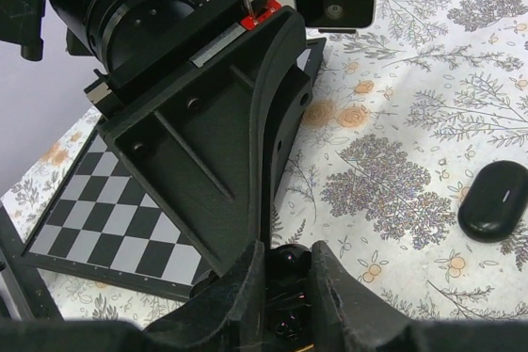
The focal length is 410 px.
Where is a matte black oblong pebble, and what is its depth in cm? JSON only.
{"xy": [501, 191], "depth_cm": 28.8}
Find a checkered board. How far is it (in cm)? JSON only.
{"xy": [107, 231], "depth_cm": 43.6}
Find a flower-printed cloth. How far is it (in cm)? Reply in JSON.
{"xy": [511, 64], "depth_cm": 36.7}
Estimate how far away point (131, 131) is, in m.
0.165
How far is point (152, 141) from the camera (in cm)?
17.2
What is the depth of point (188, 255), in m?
0.375
